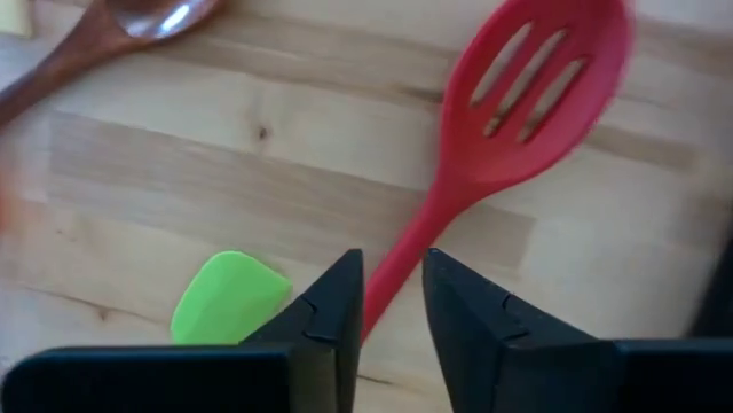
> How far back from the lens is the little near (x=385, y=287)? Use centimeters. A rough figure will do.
17 cm
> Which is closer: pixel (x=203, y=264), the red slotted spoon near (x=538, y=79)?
the red slotted spoon near (x=538, y=79)
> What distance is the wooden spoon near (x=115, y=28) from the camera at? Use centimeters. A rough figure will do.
15 cm
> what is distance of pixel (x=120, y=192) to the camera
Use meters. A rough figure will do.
0.17 m
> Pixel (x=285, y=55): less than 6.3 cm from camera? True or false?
false
